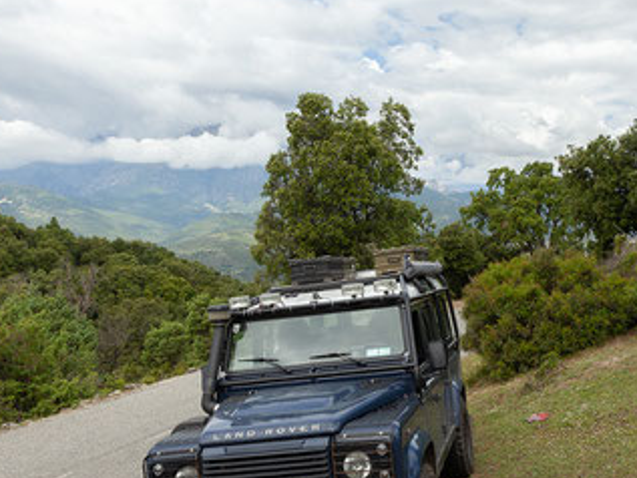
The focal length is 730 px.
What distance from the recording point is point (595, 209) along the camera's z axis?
125 ft

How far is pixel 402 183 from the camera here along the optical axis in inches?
1295

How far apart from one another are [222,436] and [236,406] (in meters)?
0.78

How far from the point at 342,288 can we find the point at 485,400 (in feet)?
24.6

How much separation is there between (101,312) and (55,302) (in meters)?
11.0

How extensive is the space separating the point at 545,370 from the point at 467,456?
19.0 feet

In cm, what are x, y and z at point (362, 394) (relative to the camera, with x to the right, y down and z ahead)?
(35, 121, 571)

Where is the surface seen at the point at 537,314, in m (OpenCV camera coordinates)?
(4.52, 1.55, 14.73)

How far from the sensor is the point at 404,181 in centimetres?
3290

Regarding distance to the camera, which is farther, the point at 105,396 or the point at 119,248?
the point at 119,248

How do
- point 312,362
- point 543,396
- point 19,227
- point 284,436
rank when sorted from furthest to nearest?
point 19,227 > point 543,396 > point 312,362 > point 284,436

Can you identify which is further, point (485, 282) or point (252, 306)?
point (485, 282)

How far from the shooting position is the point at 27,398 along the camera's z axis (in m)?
17.4

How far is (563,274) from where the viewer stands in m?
15.6

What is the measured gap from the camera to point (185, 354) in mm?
38066

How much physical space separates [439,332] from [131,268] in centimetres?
5846

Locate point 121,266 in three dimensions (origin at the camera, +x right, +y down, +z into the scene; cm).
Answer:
(-1662, 231, 6479)

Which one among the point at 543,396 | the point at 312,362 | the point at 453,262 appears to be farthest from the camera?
the point at 453,262

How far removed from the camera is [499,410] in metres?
11.9

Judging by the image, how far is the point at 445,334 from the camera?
861cm

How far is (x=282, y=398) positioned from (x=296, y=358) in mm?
695

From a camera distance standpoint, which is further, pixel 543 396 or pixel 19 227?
pixel 19 227

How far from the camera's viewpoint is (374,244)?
3134 centimetres
